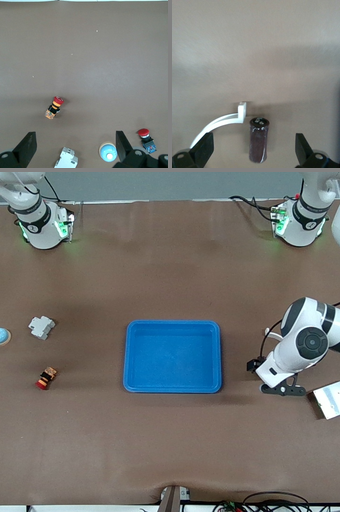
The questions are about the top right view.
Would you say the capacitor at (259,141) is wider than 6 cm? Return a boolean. False
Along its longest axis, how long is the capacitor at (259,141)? It's about 6.7 cm long.
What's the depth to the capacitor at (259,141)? Approximately 20.2 cm.
